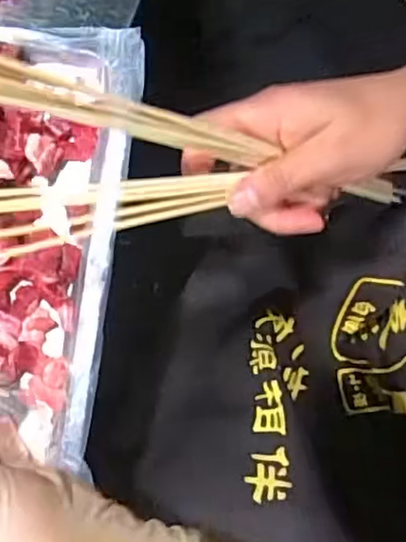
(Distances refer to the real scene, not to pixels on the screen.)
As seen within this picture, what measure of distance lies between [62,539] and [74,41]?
0.967 ft

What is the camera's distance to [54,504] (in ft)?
0.920

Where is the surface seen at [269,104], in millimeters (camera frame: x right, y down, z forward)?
(31, -83, 311)

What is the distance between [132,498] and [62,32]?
1.076 feet

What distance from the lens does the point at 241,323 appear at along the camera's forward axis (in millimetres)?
571

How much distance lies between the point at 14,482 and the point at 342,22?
1.467ft

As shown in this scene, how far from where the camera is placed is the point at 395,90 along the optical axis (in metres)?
0.328

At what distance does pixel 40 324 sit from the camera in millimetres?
375

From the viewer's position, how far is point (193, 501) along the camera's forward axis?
1.458 feet

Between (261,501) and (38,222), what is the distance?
237mm

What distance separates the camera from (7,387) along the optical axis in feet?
1.223

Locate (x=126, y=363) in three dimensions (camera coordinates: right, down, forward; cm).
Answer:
(-7.0, 8.1, 55.7)

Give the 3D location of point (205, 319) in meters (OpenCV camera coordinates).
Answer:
(-0.001, 0.043, 0.582)

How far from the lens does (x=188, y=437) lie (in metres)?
0.491

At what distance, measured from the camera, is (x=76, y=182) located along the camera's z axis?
1.294 ft

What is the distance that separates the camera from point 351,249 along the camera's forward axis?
0.466m

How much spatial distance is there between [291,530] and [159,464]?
0.103m
